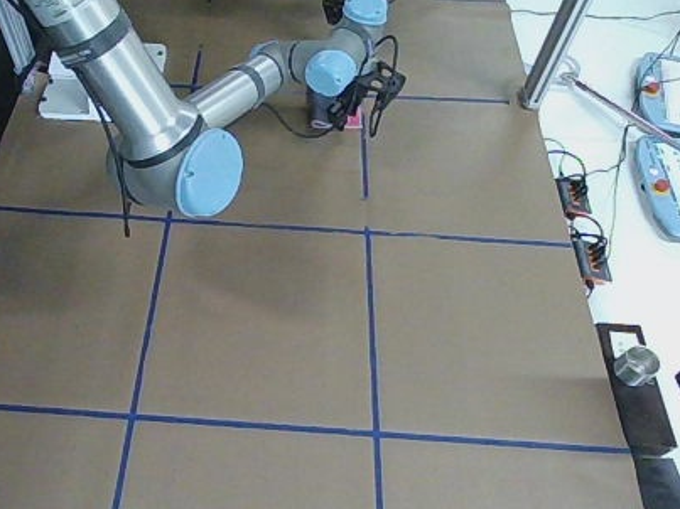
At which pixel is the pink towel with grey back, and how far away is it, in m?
(356, 120), 1.397 m
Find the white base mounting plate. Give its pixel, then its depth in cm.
(59, 96), 142.4 cm
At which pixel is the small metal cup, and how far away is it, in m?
(638, 366), 1.079 m
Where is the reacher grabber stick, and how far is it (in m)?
(569, 69), 1.649 m
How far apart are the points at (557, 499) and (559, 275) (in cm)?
41.7
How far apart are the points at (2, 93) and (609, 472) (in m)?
1.522
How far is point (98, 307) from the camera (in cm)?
113.7
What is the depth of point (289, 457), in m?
0.982
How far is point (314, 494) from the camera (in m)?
0.952
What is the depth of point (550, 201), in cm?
128.1
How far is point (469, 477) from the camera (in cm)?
96.6
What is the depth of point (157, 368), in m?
1.069
